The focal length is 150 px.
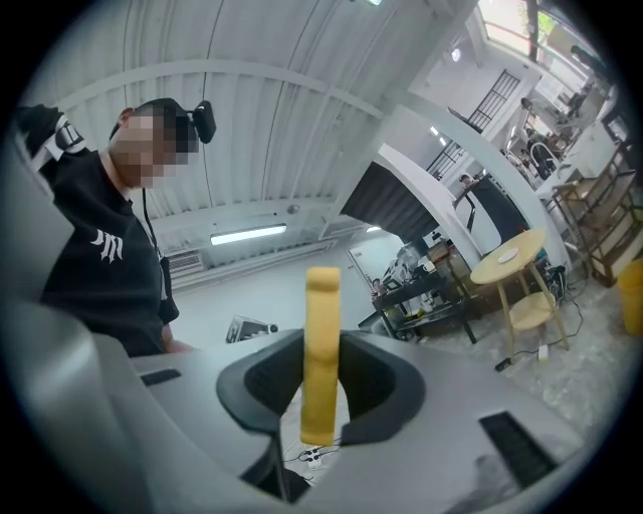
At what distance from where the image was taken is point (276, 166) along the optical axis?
5.729 feet

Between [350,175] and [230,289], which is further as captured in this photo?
[230,289]

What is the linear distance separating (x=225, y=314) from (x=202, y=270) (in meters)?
0.96

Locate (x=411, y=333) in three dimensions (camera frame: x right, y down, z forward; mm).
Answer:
(1302, 1117, 1886)

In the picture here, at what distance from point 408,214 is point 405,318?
7.535 ft

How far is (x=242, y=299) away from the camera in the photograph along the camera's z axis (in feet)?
9.43

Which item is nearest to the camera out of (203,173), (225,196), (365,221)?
(203,173)

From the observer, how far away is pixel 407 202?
283.1 cm

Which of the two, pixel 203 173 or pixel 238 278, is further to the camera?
pixel 238 278

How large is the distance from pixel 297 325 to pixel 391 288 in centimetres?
213.3

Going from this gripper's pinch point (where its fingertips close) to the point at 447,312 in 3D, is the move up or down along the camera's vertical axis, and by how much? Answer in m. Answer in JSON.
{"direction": "down", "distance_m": 0.538}

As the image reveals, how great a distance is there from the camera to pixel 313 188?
2426 millimetres

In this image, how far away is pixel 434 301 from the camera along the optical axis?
69.94 inches

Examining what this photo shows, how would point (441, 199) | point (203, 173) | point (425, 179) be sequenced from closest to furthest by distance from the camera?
point (203, 173)
point (441, 199)
point (425, 179)

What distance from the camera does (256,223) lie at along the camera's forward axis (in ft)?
8.10

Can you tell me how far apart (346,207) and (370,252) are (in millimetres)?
2216

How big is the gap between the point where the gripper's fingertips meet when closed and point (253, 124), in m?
1.88

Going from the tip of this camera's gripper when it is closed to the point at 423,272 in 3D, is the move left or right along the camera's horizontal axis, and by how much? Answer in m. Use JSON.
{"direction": "right", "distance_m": 1.073}

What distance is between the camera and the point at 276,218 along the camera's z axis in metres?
2.62

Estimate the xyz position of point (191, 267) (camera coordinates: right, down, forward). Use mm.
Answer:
(-2251, 184, 2163)

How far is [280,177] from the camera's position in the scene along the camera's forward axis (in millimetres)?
1931

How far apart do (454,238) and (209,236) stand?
345.9 centimetres

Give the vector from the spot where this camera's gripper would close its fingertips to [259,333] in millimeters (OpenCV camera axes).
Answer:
(-112, 96, 158)

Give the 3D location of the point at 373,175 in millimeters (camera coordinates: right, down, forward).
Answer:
(930, -1475, 2476)

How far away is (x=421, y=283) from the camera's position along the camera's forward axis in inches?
53.45

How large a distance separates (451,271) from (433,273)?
16.41 inches

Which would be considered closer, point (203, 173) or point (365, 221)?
point (203, 173)
